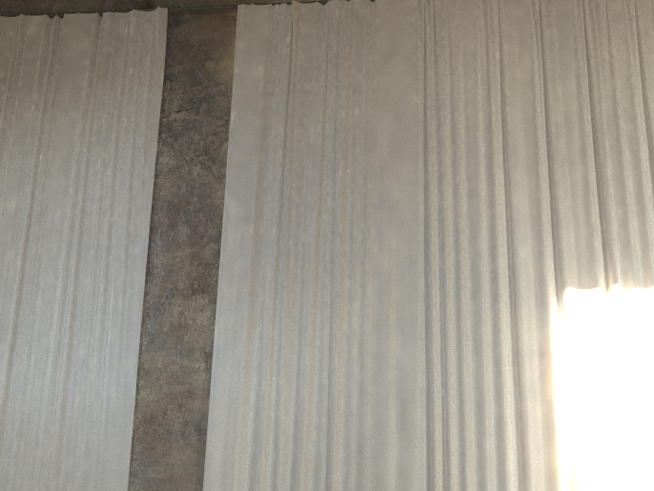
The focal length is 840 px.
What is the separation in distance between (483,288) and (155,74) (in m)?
5.30

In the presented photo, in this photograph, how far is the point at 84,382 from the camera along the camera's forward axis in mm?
9997

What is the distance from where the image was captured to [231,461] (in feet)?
30.9

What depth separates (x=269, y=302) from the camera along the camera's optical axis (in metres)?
10.1

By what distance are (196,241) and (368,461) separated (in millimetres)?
3592

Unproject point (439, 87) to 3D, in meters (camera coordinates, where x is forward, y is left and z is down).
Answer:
(11.08, -1.46, -2.04)

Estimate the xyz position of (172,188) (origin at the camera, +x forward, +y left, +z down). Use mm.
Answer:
(11115, 2017, -733)

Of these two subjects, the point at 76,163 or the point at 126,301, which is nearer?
the point at 126,301

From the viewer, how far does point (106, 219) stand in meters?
10.8

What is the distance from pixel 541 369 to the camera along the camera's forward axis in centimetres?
950

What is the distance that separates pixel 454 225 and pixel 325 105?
2.40 metres

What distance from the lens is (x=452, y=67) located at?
1118cm

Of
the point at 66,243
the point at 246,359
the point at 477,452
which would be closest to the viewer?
the point at 477,452

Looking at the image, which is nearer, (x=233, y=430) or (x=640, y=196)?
(x=233, y=430)

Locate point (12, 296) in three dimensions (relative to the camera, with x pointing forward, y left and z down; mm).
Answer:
(10588, 3929, 642)

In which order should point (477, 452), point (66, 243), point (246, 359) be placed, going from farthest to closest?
1. point (66, 243)
2. point (246, 359)
3. point (477, 452)

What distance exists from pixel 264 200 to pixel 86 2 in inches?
167

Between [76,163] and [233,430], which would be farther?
[76,163]

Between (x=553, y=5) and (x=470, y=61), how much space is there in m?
1.39

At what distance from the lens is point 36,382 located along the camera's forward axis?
33.0 ft

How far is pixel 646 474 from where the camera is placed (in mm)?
8938

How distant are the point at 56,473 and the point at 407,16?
735cm

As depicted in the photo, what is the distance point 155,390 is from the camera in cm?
1005
